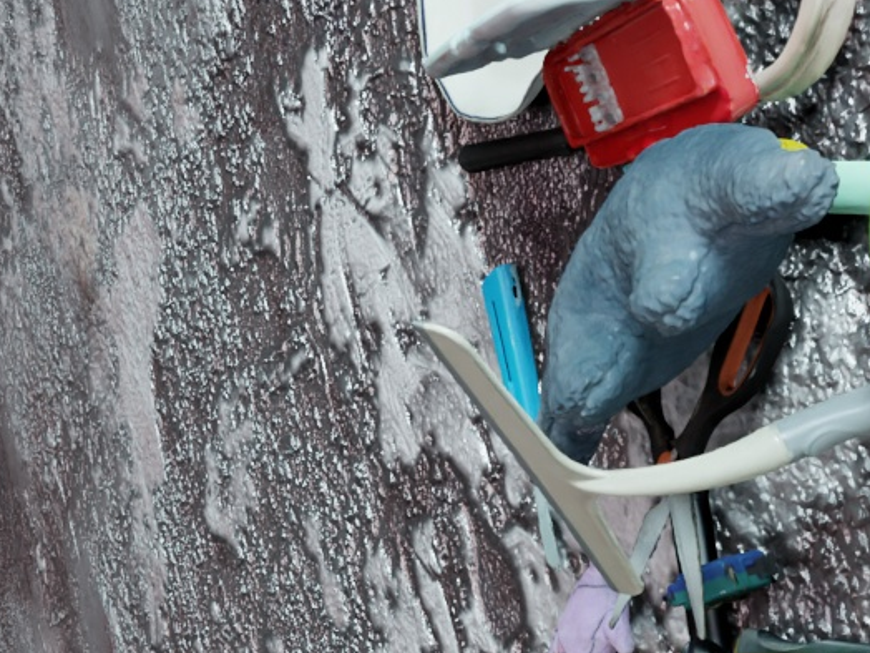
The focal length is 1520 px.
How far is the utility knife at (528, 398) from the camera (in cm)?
102.7
